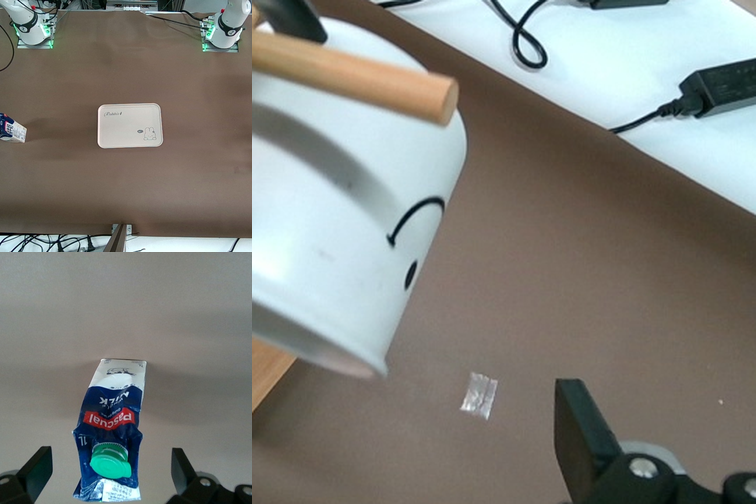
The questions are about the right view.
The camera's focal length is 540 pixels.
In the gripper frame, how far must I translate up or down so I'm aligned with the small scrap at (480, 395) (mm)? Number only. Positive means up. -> -117
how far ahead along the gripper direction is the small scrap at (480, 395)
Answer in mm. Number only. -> 240
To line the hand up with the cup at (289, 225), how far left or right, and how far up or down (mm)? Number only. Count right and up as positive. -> (-25, 56)
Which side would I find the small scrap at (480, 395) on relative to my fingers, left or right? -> right
